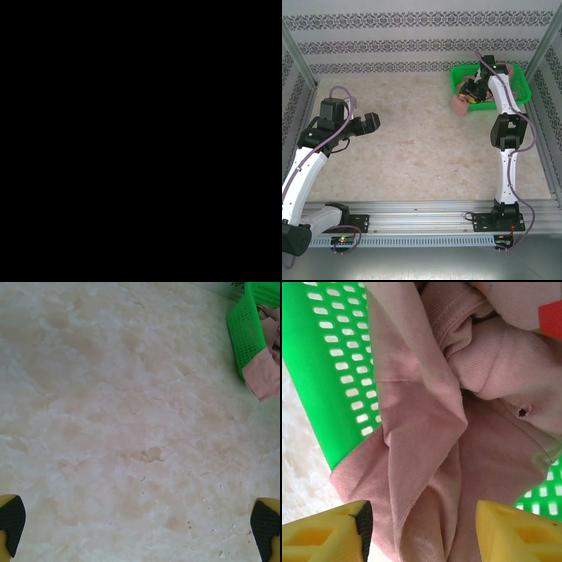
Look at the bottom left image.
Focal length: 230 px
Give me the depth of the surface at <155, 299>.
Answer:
around 496 millimeters
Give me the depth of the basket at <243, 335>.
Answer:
around 517 millimeters
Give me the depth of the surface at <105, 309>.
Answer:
around 431 millimeters
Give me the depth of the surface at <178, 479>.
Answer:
around 400 millimeters
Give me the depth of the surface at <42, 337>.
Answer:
around 363 millimeters
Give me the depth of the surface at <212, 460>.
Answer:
around 445 millimeters
